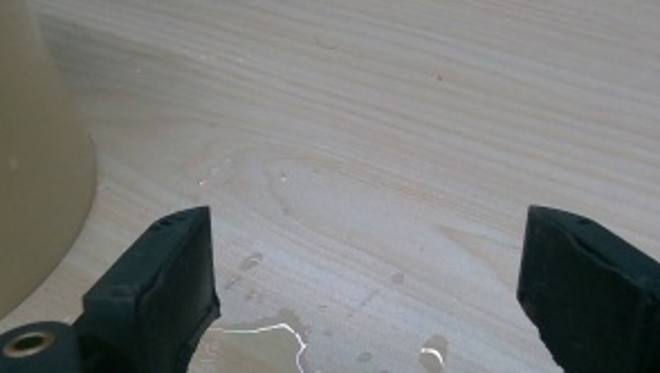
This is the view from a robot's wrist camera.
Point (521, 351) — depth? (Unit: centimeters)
14

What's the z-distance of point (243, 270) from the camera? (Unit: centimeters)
16

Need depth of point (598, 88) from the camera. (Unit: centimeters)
23

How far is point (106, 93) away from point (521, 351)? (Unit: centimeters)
19

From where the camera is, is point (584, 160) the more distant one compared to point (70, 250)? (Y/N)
Y

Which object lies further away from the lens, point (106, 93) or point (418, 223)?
point (106, 93)

